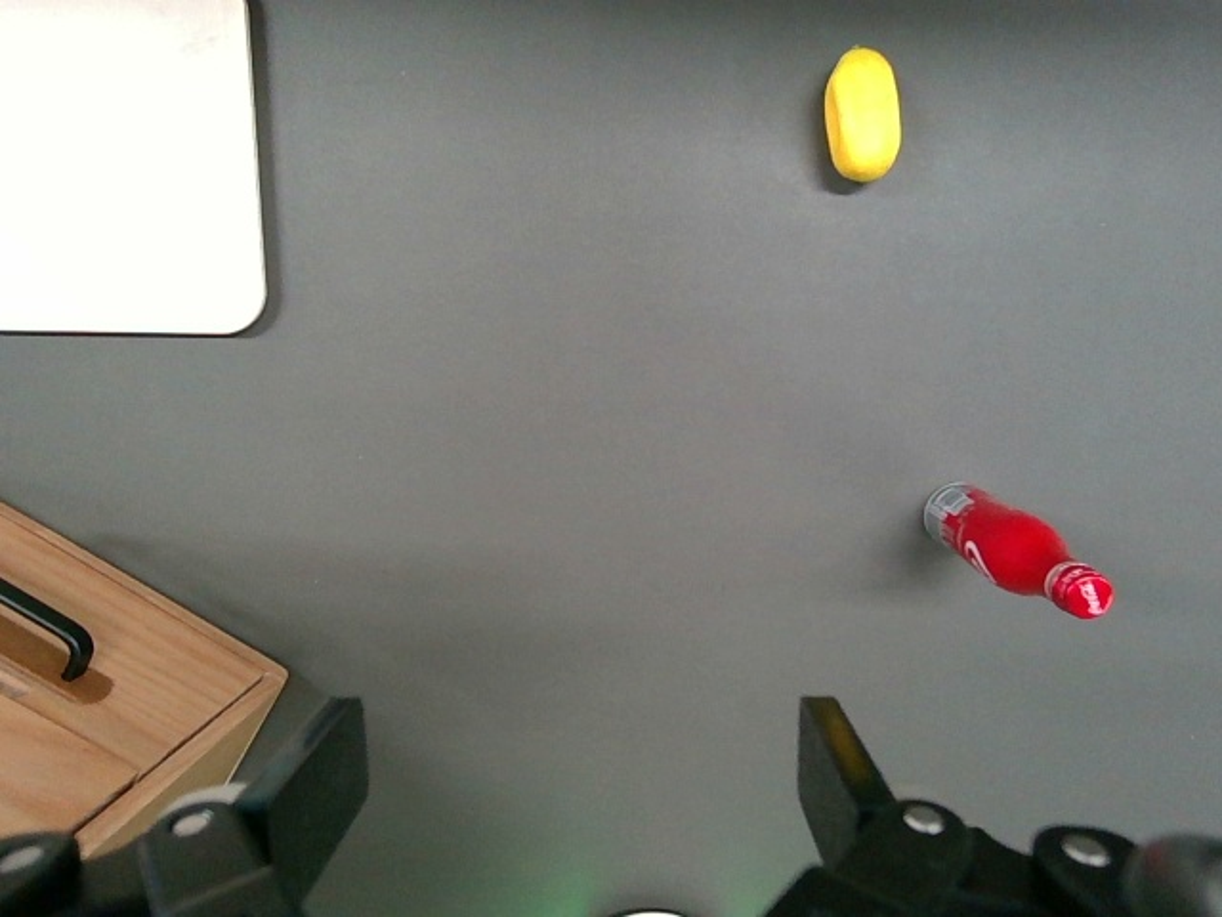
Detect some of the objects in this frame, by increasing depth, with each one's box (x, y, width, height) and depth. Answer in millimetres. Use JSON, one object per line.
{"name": "red soda bottle", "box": [924, 483, 189, 136], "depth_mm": 456}
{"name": "yellow mango", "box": [825, 48, 76, 133], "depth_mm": 495}
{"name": "wooden drawer box", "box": [0, 504, 286, 352], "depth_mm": 513}
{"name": "white rectangular board", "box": [0, 0, 265, 334], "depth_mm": 550}

